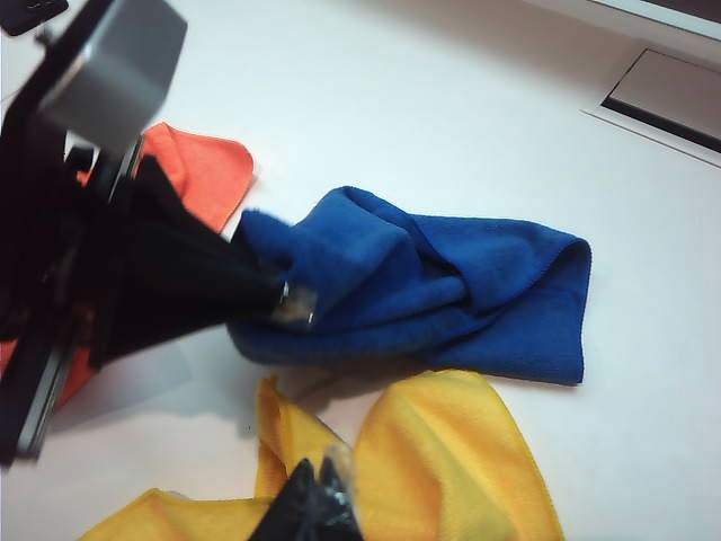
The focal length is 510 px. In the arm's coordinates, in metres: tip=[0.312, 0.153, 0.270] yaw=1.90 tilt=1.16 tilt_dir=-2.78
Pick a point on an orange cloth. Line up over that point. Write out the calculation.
Orange cloth: at (208, 169)
Where the gripper would land: below the image
Error right in the image ≈ -0.158 m
Error up in the image ≈ 0.305 m
Image right, in the arm's axes = (cos(yaw), sin(yaw)) = (cos(1.90), sin(1.90)) = (-0.323, 0.946)
Image up, in the arm's axes = (-sin(yaw), cos(yaw)) = (-0.946, -0.323)
Move = error right · image right + error up · image up = -0.158 · (-0.323, 0.946) + 0.305 · (-0.946, -0.323) = (-0.237, -0.248) m
Goal = tip + move = (0.312, 0.153) + (-0.237, -0.248) = (0.075, -0.095) m
Distance to move = √((-0.237)² + (-0.248)²) = 0.343 m
Lined up before moving (within 0.02 m)? 0.343 ≥ 0.02, so no
